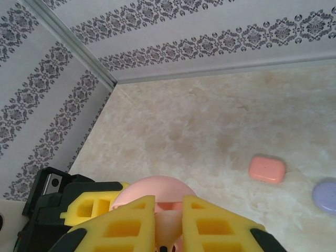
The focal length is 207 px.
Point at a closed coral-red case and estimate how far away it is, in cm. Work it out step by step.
Position in the image: (267, 167)
Edge pixels: (264, 181), (270, 156)
Apparent span = √((270 − 264)² + (181 − 156)²) = 26 px
True span ≈ 4.7 cm
Distance = focal length × true span ÷ apparent span = 207 × 4.7 ÷ 26 = 37.4 cm
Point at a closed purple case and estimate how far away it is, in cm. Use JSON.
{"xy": [326, 195], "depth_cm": 31.1}
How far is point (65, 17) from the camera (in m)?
0.644
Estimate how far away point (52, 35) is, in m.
0.672
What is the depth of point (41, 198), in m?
0.135
